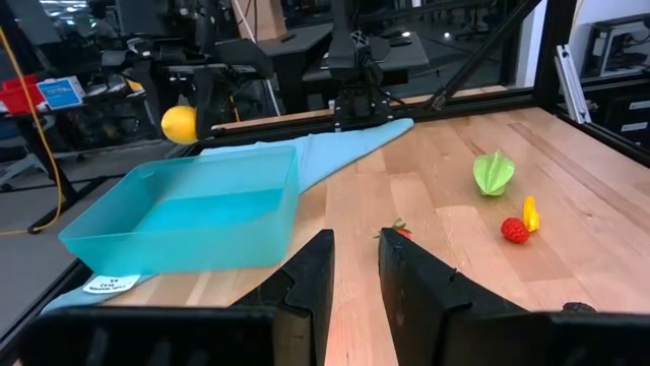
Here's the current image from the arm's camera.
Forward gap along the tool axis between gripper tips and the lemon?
26.1 cm.
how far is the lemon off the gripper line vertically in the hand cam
Up 0.3 cm.
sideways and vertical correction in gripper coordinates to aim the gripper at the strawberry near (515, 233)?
Right 17.9 cm / down 10.2 cm.
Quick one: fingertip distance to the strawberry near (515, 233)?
28.7 cm.
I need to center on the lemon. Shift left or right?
Left.
